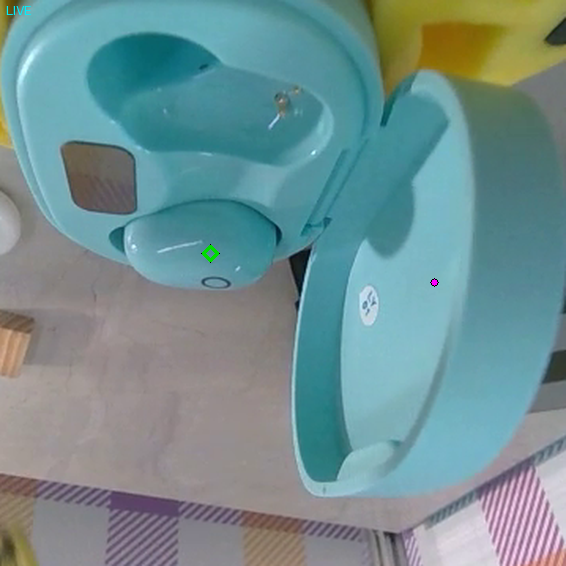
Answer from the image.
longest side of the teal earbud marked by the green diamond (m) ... 0.02
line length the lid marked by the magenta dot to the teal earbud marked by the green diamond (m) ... 0.03
